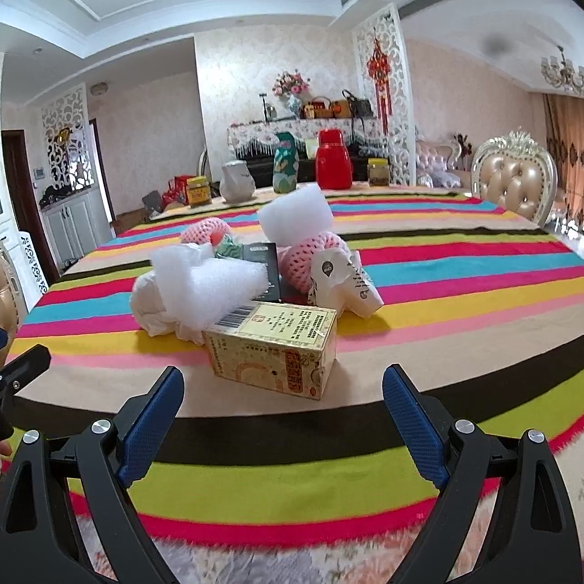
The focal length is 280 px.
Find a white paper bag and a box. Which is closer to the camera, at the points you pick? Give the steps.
White paper bag: at (341, 279), depth ≈ 26.0 cm
Box: at (278, 346), depth ≈ 18.9 cm
Depths: 18.9 < 26.0
Answer: box
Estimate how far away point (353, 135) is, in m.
2.428
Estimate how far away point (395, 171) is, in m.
2.436
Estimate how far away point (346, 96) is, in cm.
235.7
